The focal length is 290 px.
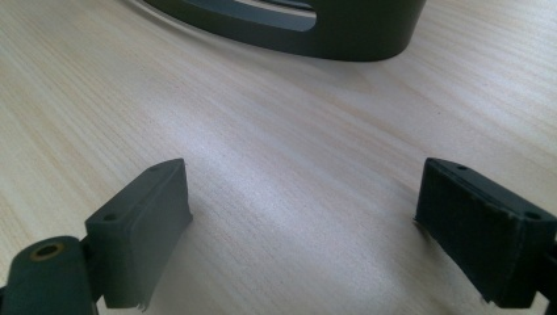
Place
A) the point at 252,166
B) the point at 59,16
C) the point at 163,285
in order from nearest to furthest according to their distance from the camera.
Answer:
the point at 163,285 → the point at 252,166 → the point at 59,16

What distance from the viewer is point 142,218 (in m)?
0.061

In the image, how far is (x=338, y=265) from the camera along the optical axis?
9.2 cm

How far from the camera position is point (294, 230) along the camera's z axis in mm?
98

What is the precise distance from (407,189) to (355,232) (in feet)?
0.087

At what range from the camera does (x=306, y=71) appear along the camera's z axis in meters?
0.133

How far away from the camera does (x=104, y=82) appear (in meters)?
0.132

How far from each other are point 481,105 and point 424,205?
0.225 feet

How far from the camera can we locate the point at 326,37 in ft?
0.418

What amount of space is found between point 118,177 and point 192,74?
0.057 metres

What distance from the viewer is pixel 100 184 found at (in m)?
0.106

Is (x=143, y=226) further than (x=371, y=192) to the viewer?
No

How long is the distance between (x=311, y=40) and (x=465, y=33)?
0.082m

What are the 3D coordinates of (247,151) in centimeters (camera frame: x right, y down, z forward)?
(-1.2, -0.2, 11.3)

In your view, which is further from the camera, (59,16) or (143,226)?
(59,16)

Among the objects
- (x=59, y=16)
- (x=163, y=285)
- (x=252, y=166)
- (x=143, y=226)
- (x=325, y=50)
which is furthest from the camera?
(x=59, y=16)

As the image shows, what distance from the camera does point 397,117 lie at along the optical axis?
12.0 centimetres

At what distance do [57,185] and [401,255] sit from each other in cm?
12.6

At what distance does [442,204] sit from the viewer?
0.077 m

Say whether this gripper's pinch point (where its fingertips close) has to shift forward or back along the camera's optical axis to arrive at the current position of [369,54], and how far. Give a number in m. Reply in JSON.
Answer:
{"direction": "forward", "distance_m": 0.020}

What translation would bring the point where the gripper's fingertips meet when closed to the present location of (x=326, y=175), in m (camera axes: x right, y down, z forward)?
(0.009, 0.000, -0.005)

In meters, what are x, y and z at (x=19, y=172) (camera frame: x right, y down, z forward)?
(-0.099, 0.006, 0.109)

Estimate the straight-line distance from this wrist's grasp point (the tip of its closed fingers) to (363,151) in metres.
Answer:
0.026

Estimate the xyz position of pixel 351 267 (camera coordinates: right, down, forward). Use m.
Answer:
(0.024, 0.036, 0.092)

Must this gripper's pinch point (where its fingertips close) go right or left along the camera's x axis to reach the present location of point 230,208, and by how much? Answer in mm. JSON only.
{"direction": "left", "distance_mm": 26}

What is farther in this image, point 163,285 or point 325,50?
point 325,50

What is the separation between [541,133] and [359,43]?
0.272 feet
